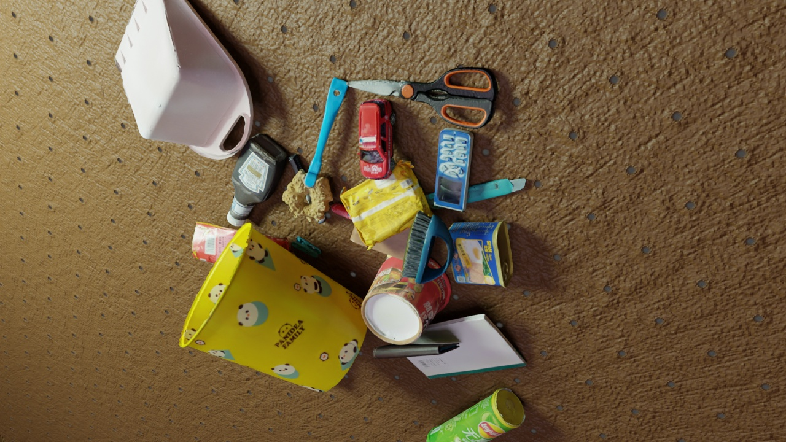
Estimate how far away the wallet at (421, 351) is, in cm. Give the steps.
Edge pixels: (372, 351), (457, 348)
Actual size ≈ 14.4 cm
Apparent size = √((457 − 372)² + (351 − 348)²) = 85 px
Focal length ≈ 560 px
Distance = focal length × actual size / apparent size = 560 × 14.4 / 85 = 94.9 cm
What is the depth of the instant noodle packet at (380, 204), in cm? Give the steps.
Edge pixels: (352, 222), (420, 186)
Actual size ≈ 12.1 cm
Apparent size = √((420 − 352)² + (222 − 186)²) = 77 px
Distance = focal length × actual size / apparent size = 560 × 12.1 / 77 = 88.0 cm
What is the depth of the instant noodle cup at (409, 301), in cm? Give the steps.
Edge pixels: (442, 273), (407, 344)
Actual size ≈ 13.3 cm
Apparent size = √((442 − 407)² + (344 − 273)²) = 79 px
Distance = focal length × actual size / apparent size = 560 × 13.3 / 79 = 94.3 cm
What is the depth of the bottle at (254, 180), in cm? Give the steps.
Edge pixels: (273, 140), (231, 225)
Actual size ≈ 16.9 cm
Apparent size = √((273 − 231)² + (225 − 140)²) = 95 px
Distance = focal length × actual size / apparent size = 560 × 16.9 / 95 = 99.6 cm
